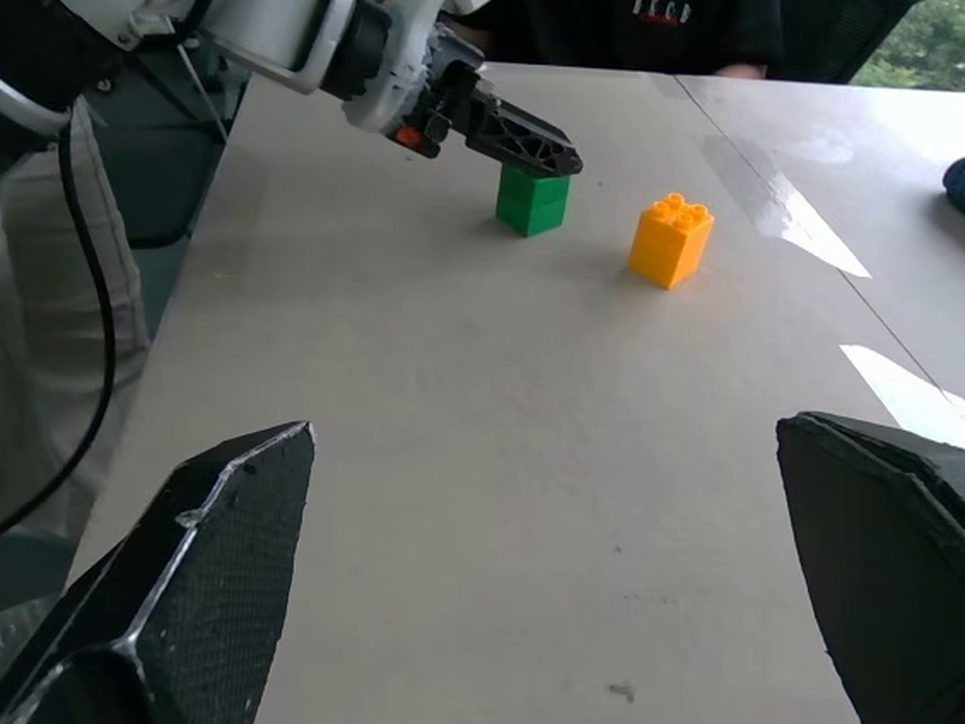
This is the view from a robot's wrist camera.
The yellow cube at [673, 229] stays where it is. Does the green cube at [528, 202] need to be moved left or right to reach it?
right
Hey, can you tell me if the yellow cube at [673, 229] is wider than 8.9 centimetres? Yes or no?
no
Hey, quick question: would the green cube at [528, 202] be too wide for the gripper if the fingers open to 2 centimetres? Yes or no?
yes
